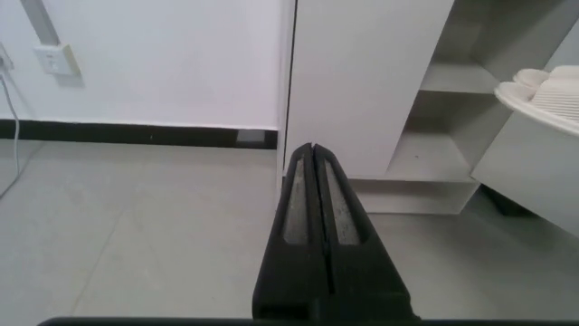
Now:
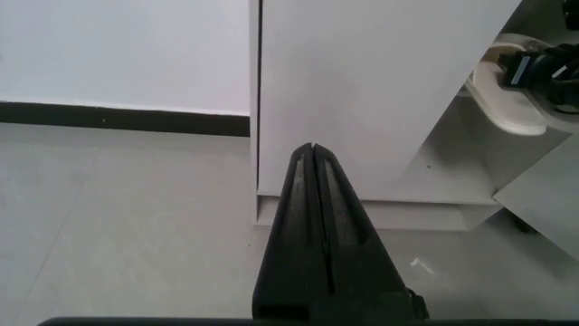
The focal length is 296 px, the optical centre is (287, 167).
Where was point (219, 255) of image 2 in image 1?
[252, 234]
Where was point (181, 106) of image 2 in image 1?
[215, 122]
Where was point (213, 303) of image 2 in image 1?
[251, 269]
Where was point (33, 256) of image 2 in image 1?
[100, 237]
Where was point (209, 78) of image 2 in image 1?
[239, 98]
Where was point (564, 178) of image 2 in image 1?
[514, 147]
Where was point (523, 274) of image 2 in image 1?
[507, 244]
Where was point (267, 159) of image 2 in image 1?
[294, 139]
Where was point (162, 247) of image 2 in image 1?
[204, 228]
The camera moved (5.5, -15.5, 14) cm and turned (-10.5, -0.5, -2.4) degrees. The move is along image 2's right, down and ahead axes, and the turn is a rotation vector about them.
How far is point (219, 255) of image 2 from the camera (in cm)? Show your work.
In image 1: (252, 234)
Lens distortion: small
Corrected for the turn = (252, 234) rotated by (10.5, 0.5, 2.4) degrees = (254, 177)
Parallax in y = 177 − 255 = -78 px
Pixels from centre = 177 − 167 = 10 px
Depth = (focal length × move down − pixels from centre × move ahead) / parallax = (296 × (-15.5) − 10 × 14) / (-78) = (-4588 − 140) / (-78) = -4728 / (-78) = 60.6 cm
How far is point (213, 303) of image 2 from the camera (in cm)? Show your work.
In image 1: (251, 269)
Lens distortion: small
Corrected for the turn = (251, 269) rotated by (10.5, 0.5, 2.4) degrees = (252, 210)
Parallax in y = 210 − 303 = -93 px
Pixels from centre = 210 − 167 = 43 px
Depth = (focal length × move down − pixels from centre × move ahead) / parallax = (296 × (-15.5) − 43 × 14) / (-93) = (-4588 − 602) / (-93) = -5190 / (-93) = 55.8 cm
